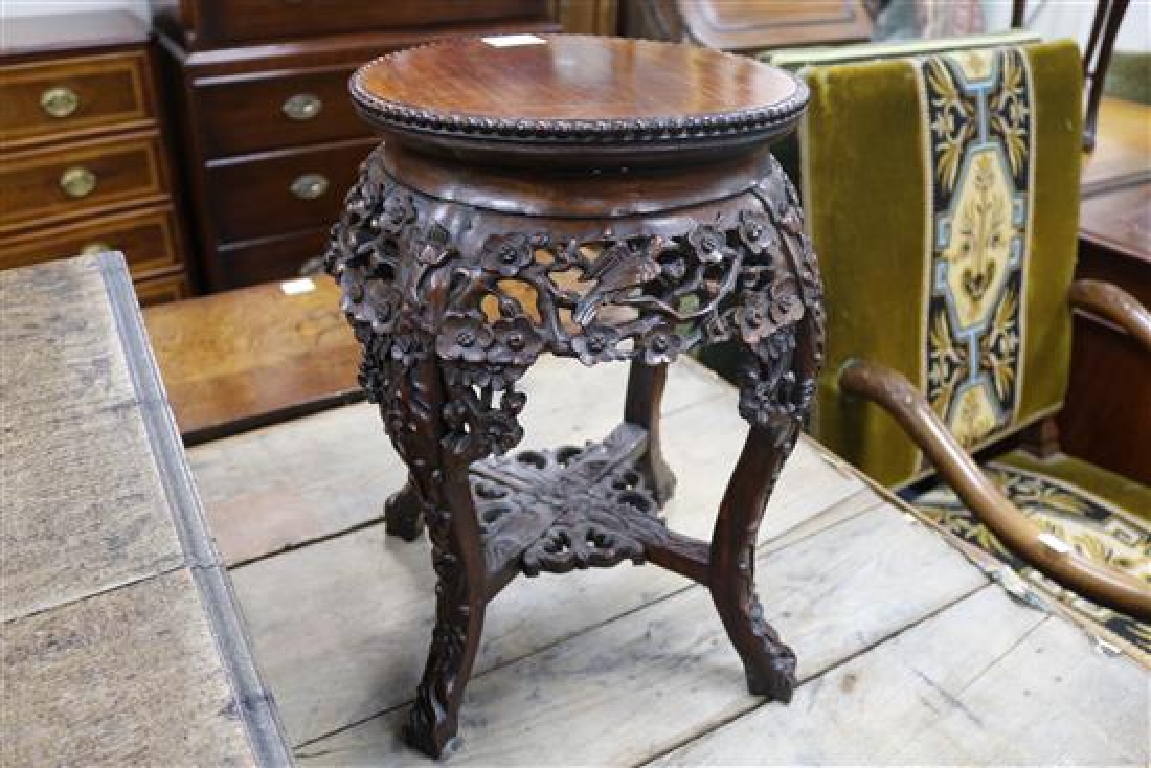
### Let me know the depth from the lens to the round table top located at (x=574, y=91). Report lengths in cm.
approx. 105.5 centimetres

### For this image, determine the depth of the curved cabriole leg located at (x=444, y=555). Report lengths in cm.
approx. 112.0 centimetres

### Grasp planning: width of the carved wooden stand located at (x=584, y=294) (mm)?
approx. 316 millimetres

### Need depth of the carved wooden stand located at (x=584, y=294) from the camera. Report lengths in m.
approx. 1.009 metres

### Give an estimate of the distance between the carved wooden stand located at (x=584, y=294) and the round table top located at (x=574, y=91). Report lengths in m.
approx. 0.149 metres

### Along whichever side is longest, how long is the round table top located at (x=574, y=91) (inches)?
approx. 12.2 inches

